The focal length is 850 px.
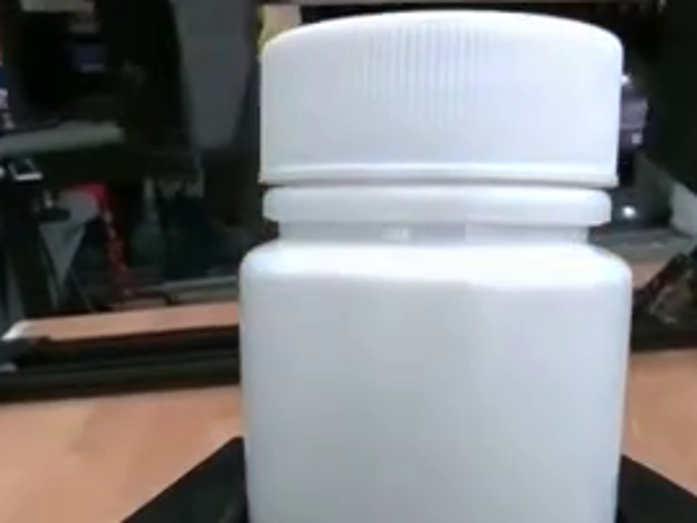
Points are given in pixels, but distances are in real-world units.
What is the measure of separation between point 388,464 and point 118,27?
11.6 cm

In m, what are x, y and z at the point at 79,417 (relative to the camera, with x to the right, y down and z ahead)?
(-0.198, 0.114, 0.599)

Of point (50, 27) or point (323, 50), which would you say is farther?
point (50, 27)

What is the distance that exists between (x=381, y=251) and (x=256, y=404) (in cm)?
2.1

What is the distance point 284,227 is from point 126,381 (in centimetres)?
57.7

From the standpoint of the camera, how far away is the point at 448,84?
77 mm

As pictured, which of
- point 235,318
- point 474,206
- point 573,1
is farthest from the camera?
point 235,318

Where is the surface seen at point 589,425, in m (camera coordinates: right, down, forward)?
(0.022, 0.015, 0.079)

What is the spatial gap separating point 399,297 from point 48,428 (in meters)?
0.568

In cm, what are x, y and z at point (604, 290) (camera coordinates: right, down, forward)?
(2.4, 0.3, 8.0)

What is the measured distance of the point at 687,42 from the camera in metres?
0.146

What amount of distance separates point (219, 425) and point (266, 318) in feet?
1.650

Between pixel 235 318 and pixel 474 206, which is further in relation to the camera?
pixel 235 318

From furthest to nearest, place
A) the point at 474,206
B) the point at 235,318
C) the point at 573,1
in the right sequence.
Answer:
the point at 235,318, the point at 573,1, the point at 474,206

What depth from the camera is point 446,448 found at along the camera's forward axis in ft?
0.243

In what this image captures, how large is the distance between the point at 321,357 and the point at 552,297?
2.1 centimetres

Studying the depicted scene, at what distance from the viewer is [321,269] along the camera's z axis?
0.256 ft

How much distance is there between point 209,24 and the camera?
133mm

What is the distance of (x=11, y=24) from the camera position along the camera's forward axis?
16.8cm

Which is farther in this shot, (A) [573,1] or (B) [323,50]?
(A) [573,1]

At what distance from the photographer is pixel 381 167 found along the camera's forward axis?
77 mm

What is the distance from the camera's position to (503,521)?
0.075m

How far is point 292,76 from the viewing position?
0.083m
